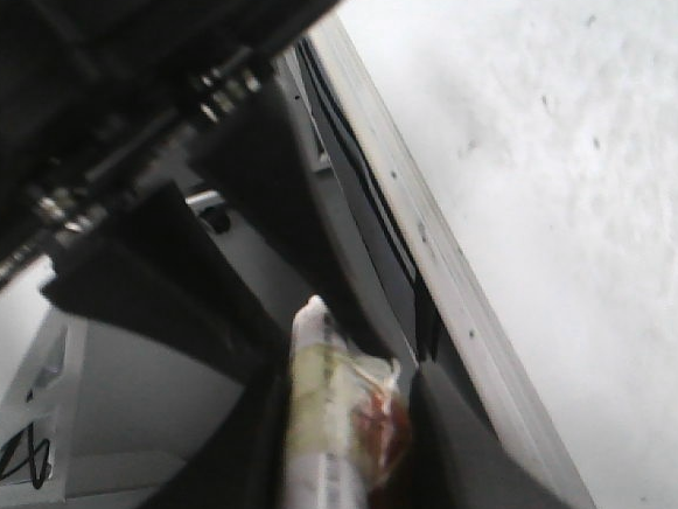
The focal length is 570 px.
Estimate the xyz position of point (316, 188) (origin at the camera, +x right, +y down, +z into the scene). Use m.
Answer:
(-0.005, -0.015, 0.127)

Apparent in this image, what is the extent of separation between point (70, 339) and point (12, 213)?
329 millimetres

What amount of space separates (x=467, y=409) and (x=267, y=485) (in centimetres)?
3.4

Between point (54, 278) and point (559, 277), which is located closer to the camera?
point (54, 278)

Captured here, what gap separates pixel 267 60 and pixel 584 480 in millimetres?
156

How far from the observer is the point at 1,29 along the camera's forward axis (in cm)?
8.9

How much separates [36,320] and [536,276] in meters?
0.323

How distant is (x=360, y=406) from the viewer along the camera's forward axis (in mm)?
106

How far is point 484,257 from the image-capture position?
21.4 centimetres

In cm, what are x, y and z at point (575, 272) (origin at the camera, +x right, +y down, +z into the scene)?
(7.7, 0.6, 18.6)

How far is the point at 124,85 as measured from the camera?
0.100 meters

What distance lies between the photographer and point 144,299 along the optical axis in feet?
0.405

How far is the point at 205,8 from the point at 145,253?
0.166 ft

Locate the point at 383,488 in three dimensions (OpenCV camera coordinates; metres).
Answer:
(0.007, 0.038, 0.094)

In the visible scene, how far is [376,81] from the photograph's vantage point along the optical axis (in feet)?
0.892

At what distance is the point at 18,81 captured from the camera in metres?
0.092

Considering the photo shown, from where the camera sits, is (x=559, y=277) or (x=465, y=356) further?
(x=465, y=356)

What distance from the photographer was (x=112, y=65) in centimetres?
9.7

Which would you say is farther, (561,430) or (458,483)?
(561,430)

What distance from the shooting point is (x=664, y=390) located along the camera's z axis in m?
0.163

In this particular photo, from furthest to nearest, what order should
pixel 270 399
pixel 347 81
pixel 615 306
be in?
pixel 347 81 → pixel 615 306 → pixel 270 399

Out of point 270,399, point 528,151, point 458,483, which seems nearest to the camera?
point 458,483

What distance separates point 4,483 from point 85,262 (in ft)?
1.314
